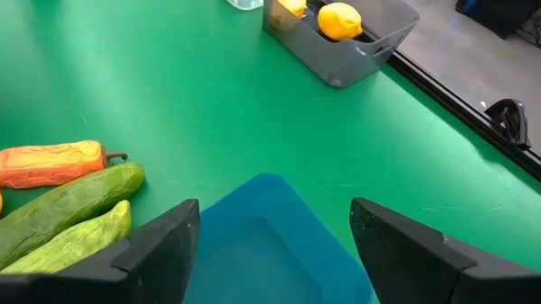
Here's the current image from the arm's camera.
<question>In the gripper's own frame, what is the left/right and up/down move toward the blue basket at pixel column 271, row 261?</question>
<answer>You'd move 0.008 meters to the right and 0.133 meters down.</answer>
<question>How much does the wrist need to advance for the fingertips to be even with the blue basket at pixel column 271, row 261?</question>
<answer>About 0.133 meters along the axis.</answer>
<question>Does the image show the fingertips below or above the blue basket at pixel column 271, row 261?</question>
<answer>In the image, the fingertips are above the blue basket at pixel column 271, row 261.</answer>
